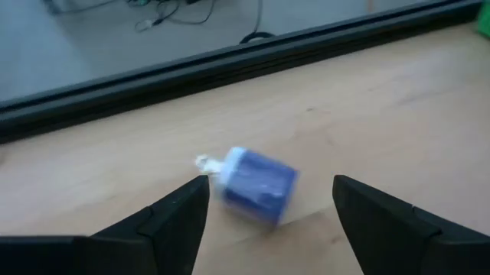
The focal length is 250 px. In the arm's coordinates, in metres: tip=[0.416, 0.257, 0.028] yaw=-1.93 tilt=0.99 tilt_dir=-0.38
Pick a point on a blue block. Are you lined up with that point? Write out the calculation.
Blue block: at (257, 186)
Spot straight below the gripper: (269, 183)
Error right in the picture ~ -0.005 m
Error up in the picture ~ -0.001 m
Picture right, in the arm's axes = (cos(yaw), sin(yaw)) = (cos(-1.93), sin(-1.93)) = (-0.352, -0.936)
Picture up, in the arm's axes = (-sin(yaw), cos(yaw)) = (0.936, -0.352)
Move = error right * picture right + error up * picture up = -0.005 * (-0.352, -0.936) + (-0.001) * (0.936, -0.352) = (0.001, 0.005) m
Target = tip + move = (0.416, 0.257) + (0.001, 0.005) = (0.417, 0.262) m
Distance to move = sqrt(0.001**2 + 0.005**2) = 0.005 m
Lined up (within 0.02 m)? 0.005 < 0.02, so yes
